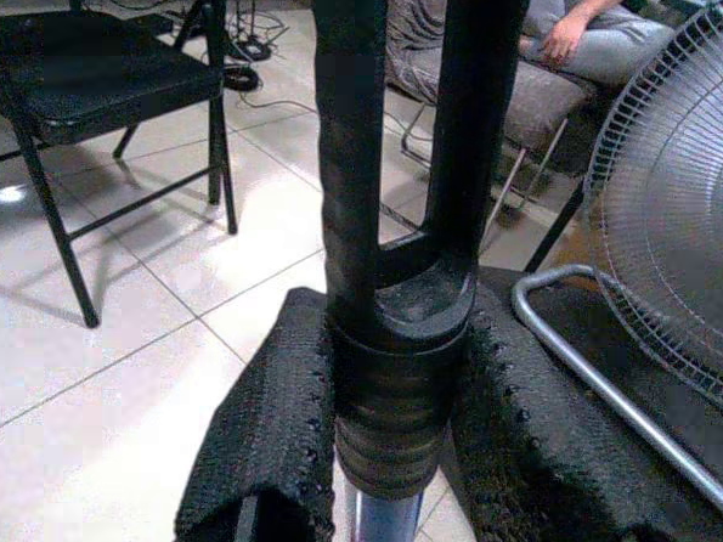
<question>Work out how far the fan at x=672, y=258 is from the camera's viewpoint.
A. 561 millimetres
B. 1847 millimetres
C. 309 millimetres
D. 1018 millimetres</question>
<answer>A.</answer>
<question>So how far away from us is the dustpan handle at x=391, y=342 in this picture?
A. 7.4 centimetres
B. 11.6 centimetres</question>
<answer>A.</answer>
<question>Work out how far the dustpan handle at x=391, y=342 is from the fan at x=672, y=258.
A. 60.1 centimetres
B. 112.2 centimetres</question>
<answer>A.</answer>
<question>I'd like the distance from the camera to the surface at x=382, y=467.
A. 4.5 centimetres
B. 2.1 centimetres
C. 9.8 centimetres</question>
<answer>C.</answer>
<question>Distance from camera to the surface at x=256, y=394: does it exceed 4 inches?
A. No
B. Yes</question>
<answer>A.</answer>
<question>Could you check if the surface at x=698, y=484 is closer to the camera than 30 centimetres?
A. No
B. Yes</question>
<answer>A.</answer>
